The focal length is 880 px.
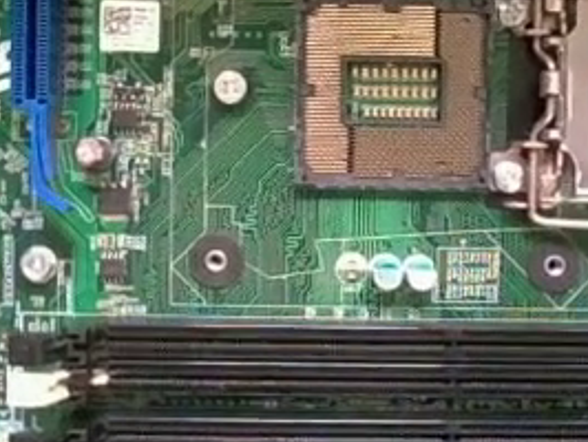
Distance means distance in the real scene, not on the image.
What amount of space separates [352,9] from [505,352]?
0.082 m

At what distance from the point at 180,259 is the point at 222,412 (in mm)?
35

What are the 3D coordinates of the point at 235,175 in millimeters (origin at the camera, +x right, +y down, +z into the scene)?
(-13, -10, 194)

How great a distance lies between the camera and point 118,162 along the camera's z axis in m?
0.194

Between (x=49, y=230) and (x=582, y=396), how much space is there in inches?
4.84

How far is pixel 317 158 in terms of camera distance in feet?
0.628

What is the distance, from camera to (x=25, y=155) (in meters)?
0.194

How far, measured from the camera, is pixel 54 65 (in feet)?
0.614

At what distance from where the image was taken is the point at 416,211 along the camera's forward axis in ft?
0.634

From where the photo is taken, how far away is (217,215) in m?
0.194

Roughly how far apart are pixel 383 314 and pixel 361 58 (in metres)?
0.057

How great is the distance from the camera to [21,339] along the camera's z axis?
0.177 meters

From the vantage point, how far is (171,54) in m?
0.193

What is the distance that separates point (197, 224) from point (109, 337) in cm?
3.1

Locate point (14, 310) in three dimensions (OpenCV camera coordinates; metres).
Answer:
(-0.062, 0.020, 0.196)

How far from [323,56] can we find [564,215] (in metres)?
0.064

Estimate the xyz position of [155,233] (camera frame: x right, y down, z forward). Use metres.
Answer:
(-0.030, 0.003, 0.195)

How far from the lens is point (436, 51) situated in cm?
19.1
